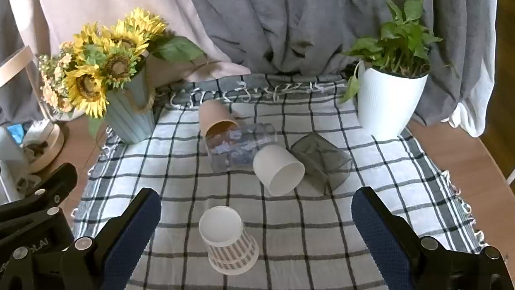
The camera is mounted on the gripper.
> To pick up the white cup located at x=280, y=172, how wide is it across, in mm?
86
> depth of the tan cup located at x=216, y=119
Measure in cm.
46.5
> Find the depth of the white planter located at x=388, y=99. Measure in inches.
16.2
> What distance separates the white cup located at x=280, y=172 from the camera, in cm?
37.4
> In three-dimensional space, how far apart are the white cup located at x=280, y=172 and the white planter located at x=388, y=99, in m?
0.234
